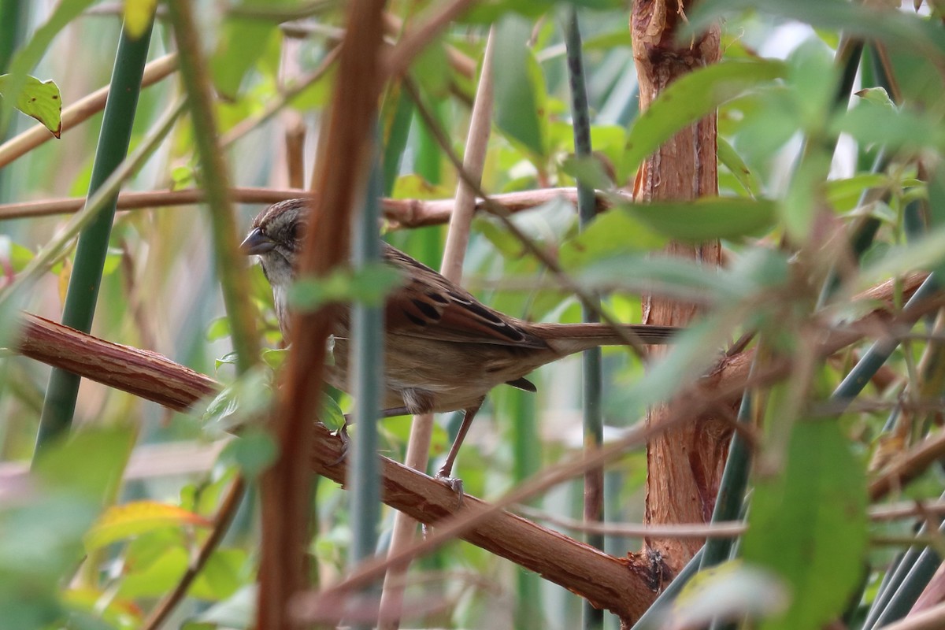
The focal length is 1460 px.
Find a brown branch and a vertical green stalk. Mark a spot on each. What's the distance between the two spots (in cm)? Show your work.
Brown branch: pixel (114, 364), depth ~ 49.0 cm
Vertical green stalk: pixel (94, 230), depth ~ 46.3 cm
Gap across the image ~ 4.3 cm
Depth gap = 49.0 - 46.3 = 2.7 cm
Distance = sqrt(gap across the image**2 + depth gap**2) = sqrt(4.3**2 + 2.7**2) = 5.1 cm
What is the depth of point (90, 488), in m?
0.289
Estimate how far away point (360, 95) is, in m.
0.291
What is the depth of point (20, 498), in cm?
29.1
